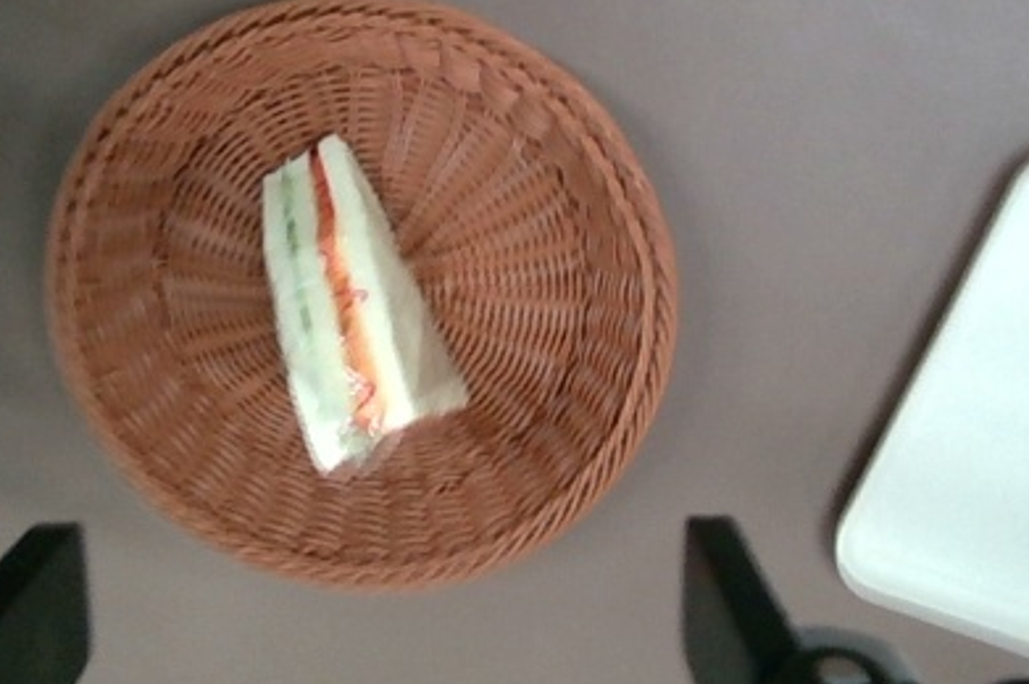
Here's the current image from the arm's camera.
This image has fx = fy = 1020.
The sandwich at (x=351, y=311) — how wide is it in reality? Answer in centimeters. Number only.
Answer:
6.5
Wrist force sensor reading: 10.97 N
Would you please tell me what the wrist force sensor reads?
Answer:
The wrist force sensor reads 10.97 N.
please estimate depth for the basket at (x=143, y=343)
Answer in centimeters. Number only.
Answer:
51.5
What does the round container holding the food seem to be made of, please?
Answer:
It seems to be made of woven wicker or a similar wicker-like material.
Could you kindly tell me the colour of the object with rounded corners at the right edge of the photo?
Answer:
It is white, with a slightly pale greenish tint.
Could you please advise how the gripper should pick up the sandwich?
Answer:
Please grip it gently across its narrow sides so that it isn't squashed.
